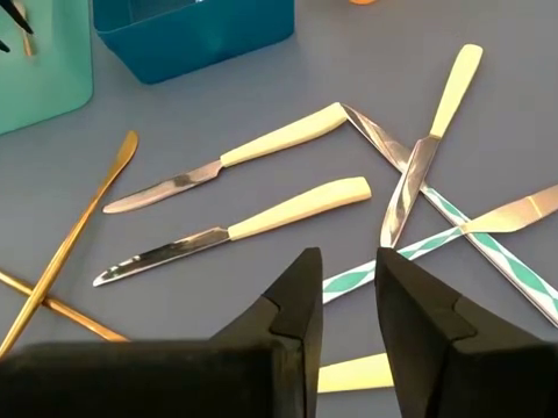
Along the camera's viewing axis, pixel (197, 178) is 12.6 inches out.
The camera's distance to pixel (358, 89) is greater than its distance to pixel (7, 348) by 2.2 inches.
Seen from the camera, pixel (66, 312) lies at a depth of 11.2 inches.
